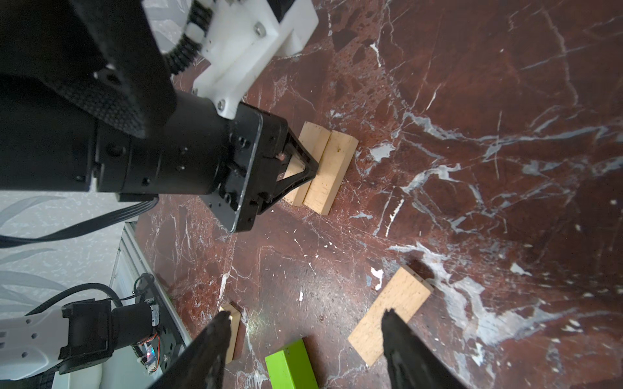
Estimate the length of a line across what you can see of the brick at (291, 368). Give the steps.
Real span ~ 4.0 cm
Edge pixels: (269, 376), (310, 363)
Span in the image = sqrt((310 - 269)**2 + (376 - 363)**2) = 43 px
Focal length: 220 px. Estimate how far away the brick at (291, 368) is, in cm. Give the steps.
Distance from the camera = focal length * real span / span in the image = 220 * 4.0 / 43 = 20.5 cm
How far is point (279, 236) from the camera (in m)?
0.261
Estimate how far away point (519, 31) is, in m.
0.149
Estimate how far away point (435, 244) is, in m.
0.165
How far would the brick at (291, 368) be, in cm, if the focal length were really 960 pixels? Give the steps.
Distance from the camera = focal length * real span / span in the image = 960 * 4.0 / 43 = 89.3 cm
